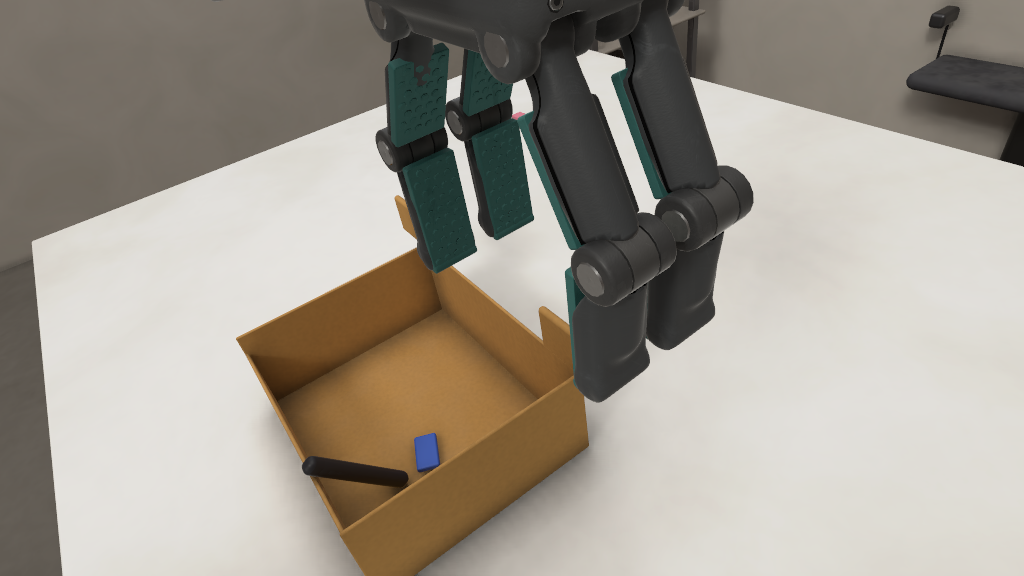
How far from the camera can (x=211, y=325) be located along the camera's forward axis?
3.051 feet

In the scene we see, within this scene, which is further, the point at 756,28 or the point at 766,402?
the point at 756,28

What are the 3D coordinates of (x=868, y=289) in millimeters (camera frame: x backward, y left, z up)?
(-789, -467, -2)

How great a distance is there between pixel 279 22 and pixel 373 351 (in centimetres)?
257.8

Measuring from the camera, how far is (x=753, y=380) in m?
0.701

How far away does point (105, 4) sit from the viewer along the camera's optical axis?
243.5 centimetres

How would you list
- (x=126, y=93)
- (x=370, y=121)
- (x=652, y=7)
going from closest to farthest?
(x=652, y=7)
(x=370, y=121)
(x=126, y=93)

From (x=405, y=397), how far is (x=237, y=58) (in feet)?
8.652

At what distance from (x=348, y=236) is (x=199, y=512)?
1.750 feet

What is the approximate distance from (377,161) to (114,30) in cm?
197.1

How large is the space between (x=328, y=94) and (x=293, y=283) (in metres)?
2.428

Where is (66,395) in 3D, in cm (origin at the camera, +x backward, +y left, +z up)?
(-85.2, 63.0, -15.2)

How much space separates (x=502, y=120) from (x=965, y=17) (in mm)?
2035

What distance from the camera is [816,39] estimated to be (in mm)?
2040

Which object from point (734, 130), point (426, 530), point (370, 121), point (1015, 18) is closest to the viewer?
point (426, 530)

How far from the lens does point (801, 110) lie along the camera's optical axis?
47.29 inches

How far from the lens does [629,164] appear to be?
1.132m

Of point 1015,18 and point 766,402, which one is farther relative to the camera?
point 1015,18

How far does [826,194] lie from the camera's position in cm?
96.7

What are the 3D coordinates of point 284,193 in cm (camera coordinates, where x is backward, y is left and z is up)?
(-124.1, 46.9, 19.5)

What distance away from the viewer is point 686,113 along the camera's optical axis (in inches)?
5.80

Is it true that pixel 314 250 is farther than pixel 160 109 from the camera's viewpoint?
No

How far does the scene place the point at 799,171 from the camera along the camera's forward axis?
3.382ft
